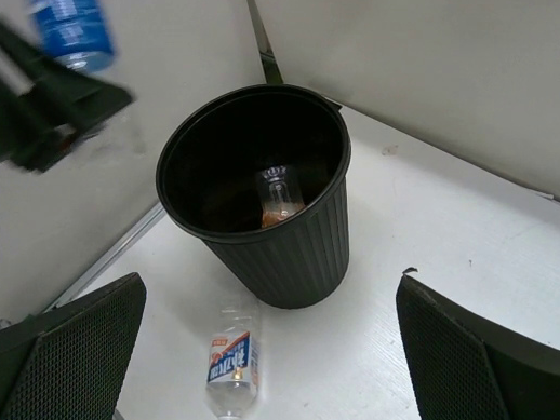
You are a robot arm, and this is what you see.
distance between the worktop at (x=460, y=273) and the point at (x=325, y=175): 26 cm
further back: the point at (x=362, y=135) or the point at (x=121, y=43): the point at (x=362, y=135)
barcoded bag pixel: barcoded bag not found
